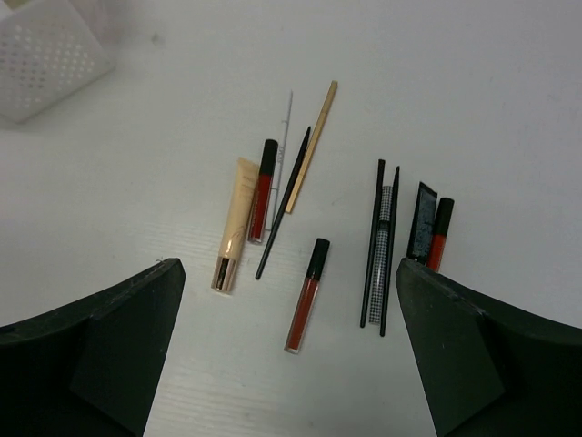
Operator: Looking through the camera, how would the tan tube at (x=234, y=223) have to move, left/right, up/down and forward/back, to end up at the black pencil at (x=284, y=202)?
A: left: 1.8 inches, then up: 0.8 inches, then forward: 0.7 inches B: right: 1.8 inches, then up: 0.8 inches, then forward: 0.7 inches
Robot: B
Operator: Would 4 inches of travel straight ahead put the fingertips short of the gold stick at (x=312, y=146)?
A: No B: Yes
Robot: B
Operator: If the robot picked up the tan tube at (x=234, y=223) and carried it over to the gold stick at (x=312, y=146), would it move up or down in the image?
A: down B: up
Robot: B
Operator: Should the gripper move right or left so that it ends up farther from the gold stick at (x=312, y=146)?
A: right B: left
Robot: B
